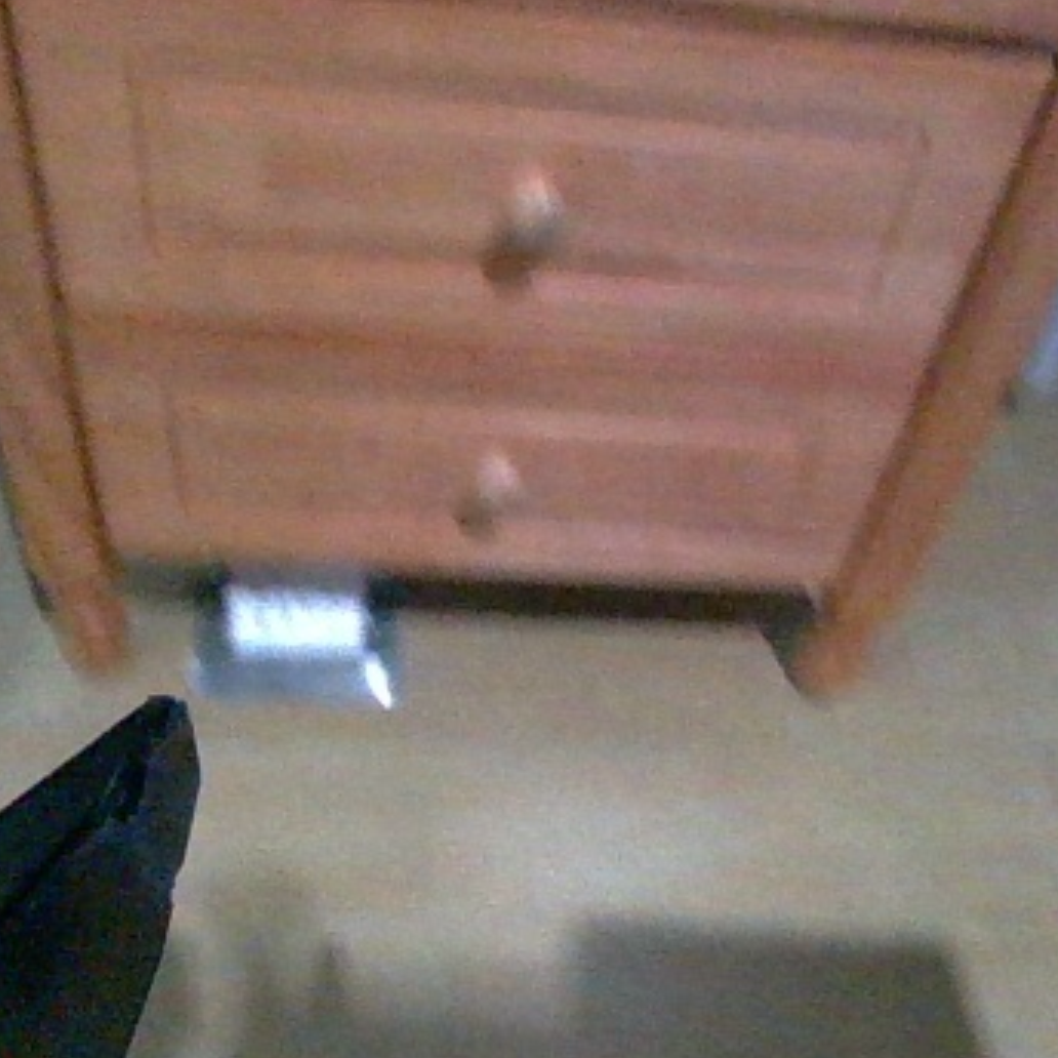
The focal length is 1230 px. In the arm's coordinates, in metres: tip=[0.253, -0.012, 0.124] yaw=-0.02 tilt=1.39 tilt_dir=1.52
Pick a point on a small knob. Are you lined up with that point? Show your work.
Small knob: at (530, 210)
Spot straight below the gripper: below the image
Gap right in the image ≈ 0.002 m
Gap up in the image ≈ 0.367 m
Image right, in the arm's axes = (cos(yaw), sin(yaw)) = (cos(-0.02), sin(-0.02)) = (1.000, -0.020)
Image up, in the arm's axes = (-sin(yaw), cos(yaw)) = (0.020, 1.000)
Move = gap right × image right + gap up × image up = 0.002 × (1.000, -0.020) + 0.367 × (0.020, 1.000) = (0.009, 0.367) m
Goal = tip + move = (0.253, -0.012) + (0.009, 0.367) = (0.262, 0.355) m
Length of the move = √(0.009² + 0.367²) = 0.367 m
Lined up (within 0.02 m)? 0.367 ≥ 0.02, so no
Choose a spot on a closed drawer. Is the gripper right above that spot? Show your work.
Closed drawer: at (262, 152)
Spot straight below the gripper: below the image
Gap right in the image ≈ -0.100 m
Gap up in the image ≈ 0.361 m
Image right, in the arm's axes = (cos(yaw), sin(yaw)) = (cos(-0.02), sin(-0.02)) = (1.000, -0.020)
Image up, in the arm's axes = (-sin(yaw), cos(yaw)) = (0.020, 1.000)
Move = gap right × image right + gap up × image up = -0.100 × (1.000, -0.020) + 0.361 × (0.020, 1.000) = (-0.093, 0.363) m
Goal = tip + move = (0.253, -0.012) + (-0.093, 0.363) = (0.160, 0.351) m
Length of the move = √((-0.093)² + 0.363²) = 0.375 m
Lined up (within 0.02 m)? 0.375 ≥ 0.02, so no
